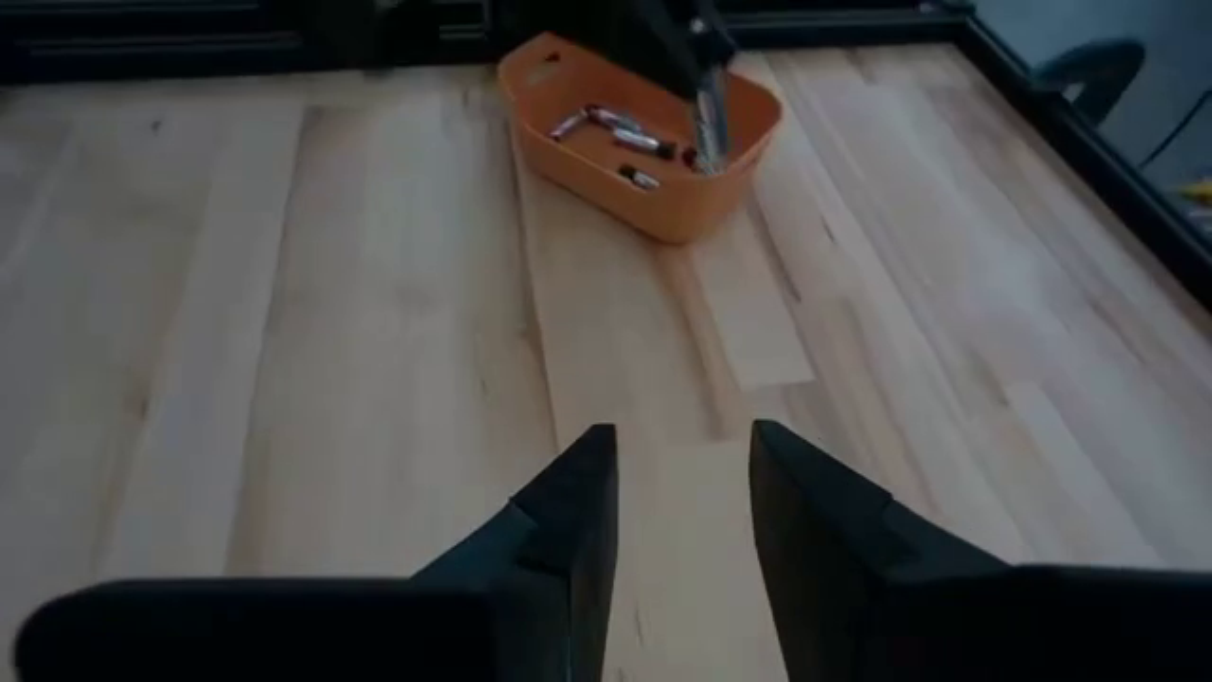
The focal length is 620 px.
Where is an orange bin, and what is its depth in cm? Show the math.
Pixel: (557, 78)
Edge pixels: (501, 66), (749, 180)
Apparent size = sqrt((749 - 501)^2 + (180 - 66)^2) = 273 px
Real size: about 16.4 cm
Distance = focal length * real size / apparent size = 620 * 16.4 / 273 = 37.2 cm
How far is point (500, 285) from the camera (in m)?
0.34
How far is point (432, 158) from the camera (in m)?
0.40
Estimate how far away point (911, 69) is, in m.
0.50
